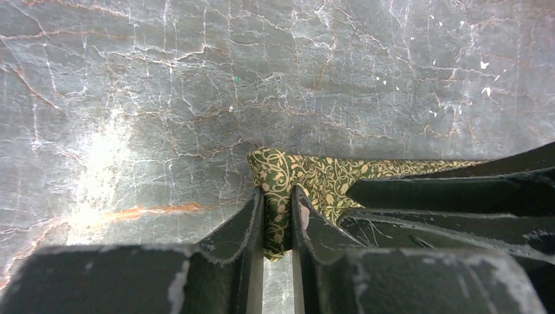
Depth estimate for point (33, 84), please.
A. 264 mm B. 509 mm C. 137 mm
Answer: C.
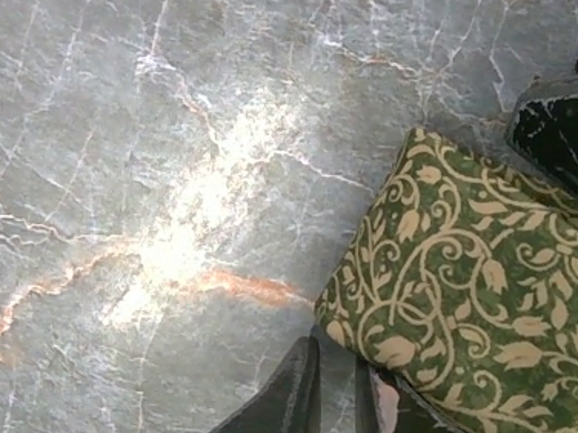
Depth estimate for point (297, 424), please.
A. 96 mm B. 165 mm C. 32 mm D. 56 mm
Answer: A.
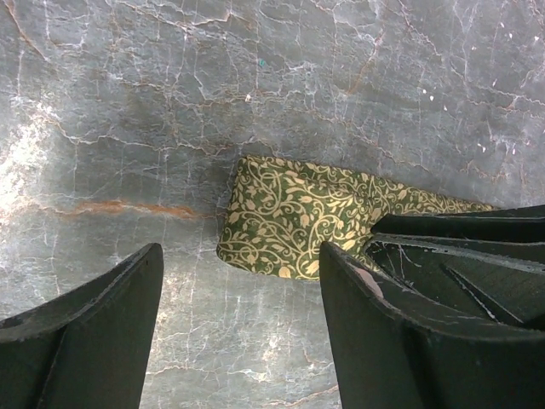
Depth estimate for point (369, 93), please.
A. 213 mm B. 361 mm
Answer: A.
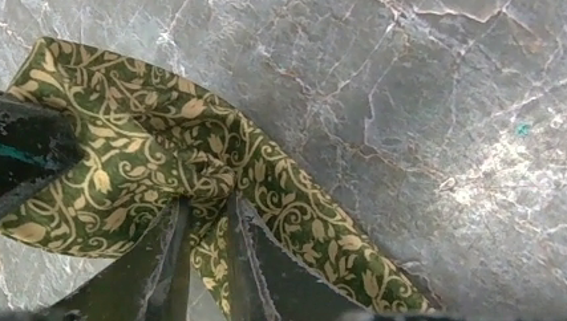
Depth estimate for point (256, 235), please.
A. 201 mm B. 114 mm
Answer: B.
